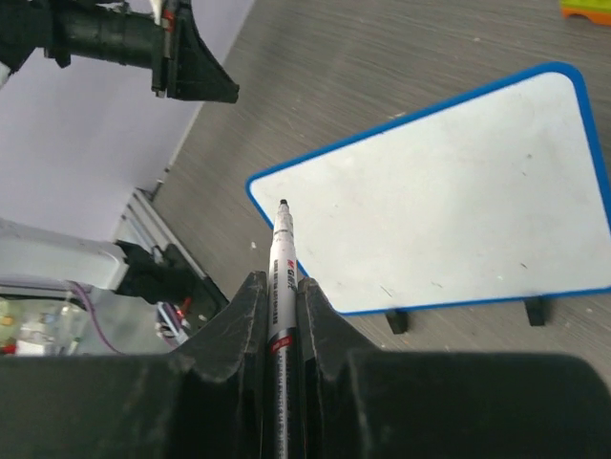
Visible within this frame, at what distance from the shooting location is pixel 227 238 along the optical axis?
70.8 centimetres

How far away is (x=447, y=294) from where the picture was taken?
1.407ft

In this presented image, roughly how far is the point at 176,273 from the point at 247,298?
2.050ft

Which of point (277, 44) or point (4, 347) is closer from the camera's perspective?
point (277, 44)

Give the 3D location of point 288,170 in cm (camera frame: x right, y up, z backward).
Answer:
(-1.6, 5.6, -39.6)

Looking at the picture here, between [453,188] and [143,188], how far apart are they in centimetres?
77.1

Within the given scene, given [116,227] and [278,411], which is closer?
[278,411]

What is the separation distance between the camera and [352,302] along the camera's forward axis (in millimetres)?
489

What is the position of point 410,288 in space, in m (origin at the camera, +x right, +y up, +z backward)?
(0.111, -0.063, -0.443)

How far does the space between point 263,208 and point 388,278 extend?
15.3 cm

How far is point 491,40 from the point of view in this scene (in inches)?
19.18

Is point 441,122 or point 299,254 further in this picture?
point 299,254

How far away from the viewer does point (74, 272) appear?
1.846 ft

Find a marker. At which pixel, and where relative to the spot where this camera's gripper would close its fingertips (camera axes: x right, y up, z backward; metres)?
(282, 234), offset (-0.002, 0.018, -0.017)

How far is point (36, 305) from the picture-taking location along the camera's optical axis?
3.044 ft

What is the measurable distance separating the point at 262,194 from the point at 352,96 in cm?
25.6

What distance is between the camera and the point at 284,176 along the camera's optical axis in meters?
0.403

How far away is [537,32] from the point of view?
457mm
